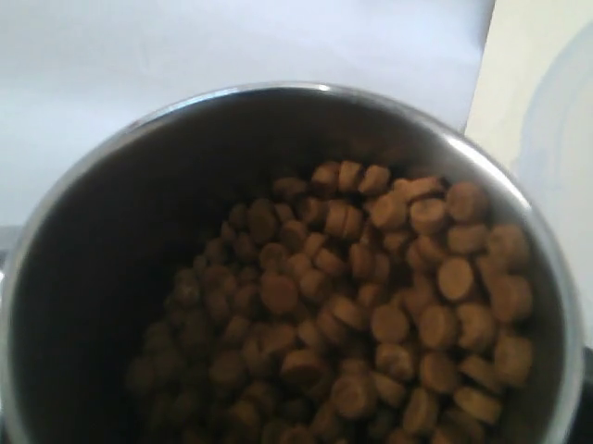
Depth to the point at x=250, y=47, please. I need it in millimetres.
Looks like 332 mm.
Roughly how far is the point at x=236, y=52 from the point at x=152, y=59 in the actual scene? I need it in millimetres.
Estimated: 59 mm.
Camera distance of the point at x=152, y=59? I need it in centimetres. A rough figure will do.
Somewhere near 31 cm.
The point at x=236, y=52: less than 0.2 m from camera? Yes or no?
No
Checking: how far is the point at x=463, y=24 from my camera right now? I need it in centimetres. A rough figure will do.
37 cm or so.
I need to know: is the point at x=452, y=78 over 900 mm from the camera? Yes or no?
No
